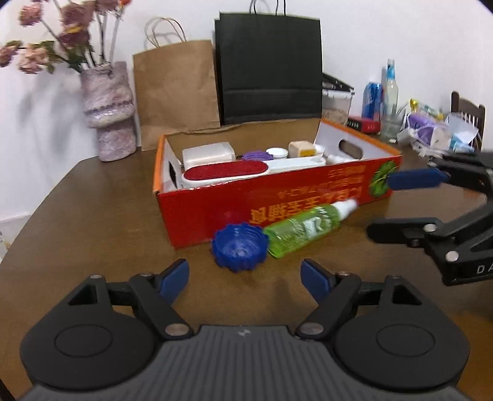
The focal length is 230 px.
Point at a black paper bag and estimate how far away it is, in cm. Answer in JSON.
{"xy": [271, 67], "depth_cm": 47.2}
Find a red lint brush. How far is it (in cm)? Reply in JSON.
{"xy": [224, 170], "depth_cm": 33.3}
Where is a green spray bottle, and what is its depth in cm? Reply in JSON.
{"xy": [305, 226], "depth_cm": 22.0}
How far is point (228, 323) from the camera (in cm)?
16.6
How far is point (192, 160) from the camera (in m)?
0.358
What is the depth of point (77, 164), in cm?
51.8
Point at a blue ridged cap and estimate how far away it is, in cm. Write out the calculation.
Location: (240, 246)
Opposite edges: (211, 250), (268, 244)
Size in pixels = √((268 - 211)² + (250 - 244)²) = 57 px
Real size ≈ 5.4 cm
Depth = focal length · real size / size in pixels = 230 · 5.4 / 57 = 21.8 cm
